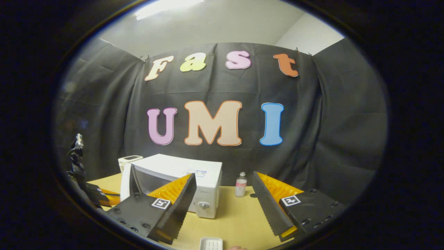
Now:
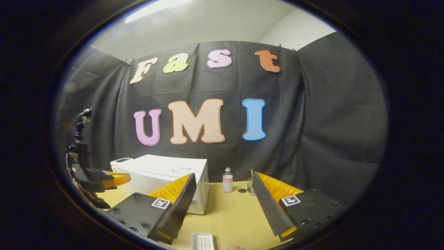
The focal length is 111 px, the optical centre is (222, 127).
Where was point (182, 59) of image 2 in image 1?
[200, 58]
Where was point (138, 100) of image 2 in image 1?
[152, 98]
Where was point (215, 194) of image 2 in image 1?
[227, 198]
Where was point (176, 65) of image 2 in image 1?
[193, 64]
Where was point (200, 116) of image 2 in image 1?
[217, 118]
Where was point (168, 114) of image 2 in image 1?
[184, 114]
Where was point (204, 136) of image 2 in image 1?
[220, 139]
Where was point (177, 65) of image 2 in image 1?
[194, 64]
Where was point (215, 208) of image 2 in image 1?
[226, 213]
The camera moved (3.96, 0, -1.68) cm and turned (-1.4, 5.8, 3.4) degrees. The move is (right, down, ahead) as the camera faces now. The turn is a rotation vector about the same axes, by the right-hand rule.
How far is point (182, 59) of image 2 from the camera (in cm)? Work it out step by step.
Same point in image 1: (200, 58)
Lens distortion: too large to triangulate
Depth by eye ≈ 69.5 cm
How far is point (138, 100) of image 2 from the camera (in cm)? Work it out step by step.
Same point in image 1: (152, 98)
Lens distortion: too large to triangulate
Depth by eye ≈ 66.4 cm
